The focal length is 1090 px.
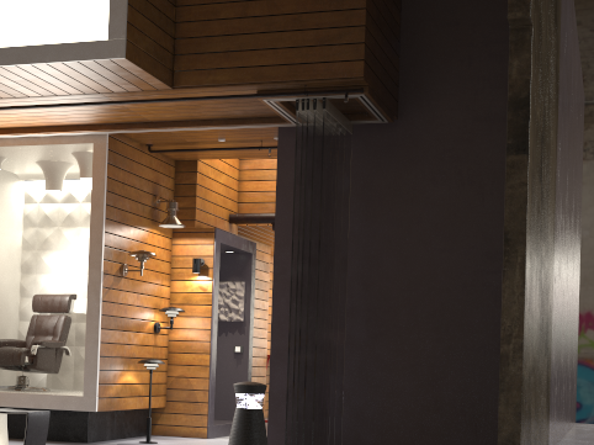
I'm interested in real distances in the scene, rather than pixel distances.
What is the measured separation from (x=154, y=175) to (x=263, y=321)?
418cm

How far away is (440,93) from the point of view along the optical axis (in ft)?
32.4

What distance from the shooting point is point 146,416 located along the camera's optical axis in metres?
11.8

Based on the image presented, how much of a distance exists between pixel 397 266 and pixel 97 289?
2.88m

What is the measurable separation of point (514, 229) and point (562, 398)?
7.27 metres

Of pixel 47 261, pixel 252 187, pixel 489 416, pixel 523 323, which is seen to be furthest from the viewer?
pixel 252 187

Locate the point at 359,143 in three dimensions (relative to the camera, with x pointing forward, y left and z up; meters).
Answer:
(10.03, -0.56, 0.70)

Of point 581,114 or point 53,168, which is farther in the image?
point 581,114

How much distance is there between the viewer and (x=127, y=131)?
34.1 feet

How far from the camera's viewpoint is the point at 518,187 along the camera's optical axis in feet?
24.9

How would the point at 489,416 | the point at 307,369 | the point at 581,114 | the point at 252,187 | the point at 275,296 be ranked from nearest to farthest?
the point at 307,369 < the point at 489,416 < the point at 275,296 < the point at 252,187 < the point at 581,114

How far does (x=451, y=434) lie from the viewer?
9.44 m

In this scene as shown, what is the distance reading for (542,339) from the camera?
9344 millimetres

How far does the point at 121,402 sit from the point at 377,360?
2.77 metres

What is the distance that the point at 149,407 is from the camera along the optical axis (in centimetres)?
1083

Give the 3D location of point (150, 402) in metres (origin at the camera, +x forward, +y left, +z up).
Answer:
(10.85, 1.47, -1.81)

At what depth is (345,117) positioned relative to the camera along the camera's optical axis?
31.4ft

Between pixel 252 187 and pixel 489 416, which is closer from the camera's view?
pixel 489 416

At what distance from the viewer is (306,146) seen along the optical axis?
892 centimetres

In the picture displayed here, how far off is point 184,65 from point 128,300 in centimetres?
293

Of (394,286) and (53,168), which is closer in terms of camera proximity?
(394,286)

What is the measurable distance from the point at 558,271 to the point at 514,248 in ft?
17.6

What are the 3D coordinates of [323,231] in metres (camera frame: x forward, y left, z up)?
(8.87, -0.21, -0.07)
